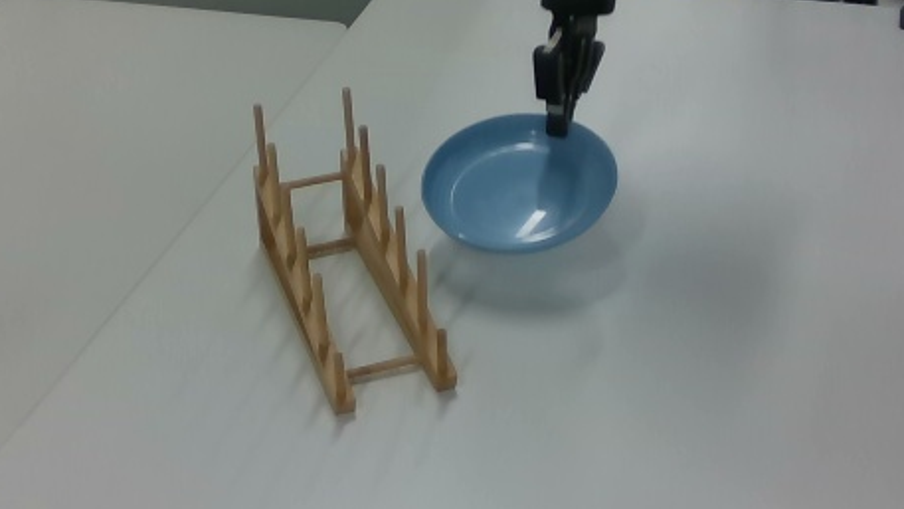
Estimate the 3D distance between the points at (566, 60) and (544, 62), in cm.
3.4
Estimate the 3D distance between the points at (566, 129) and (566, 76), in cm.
6.3
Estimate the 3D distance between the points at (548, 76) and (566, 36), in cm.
4.2
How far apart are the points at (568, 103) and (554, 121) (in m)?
0.023
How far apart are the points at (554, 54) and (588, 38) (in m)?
0.070
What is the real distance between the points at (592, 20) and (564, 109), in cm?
9.6
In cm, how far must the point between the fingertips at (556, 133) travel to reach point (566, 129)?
1.1
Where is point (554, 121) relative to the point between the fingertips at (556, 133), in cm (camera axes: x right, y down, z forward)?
-0.6, -1.0, -1.8
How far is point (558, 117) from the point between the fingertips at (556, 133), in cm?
2.7
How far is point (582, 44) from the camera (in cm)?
122.7
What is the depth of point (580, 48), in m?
1.227
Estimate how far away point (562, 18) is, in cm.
121.2
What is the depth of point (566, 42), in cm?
121.6
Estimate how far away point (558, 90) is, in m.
1.230
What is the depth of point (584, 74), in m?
1.258
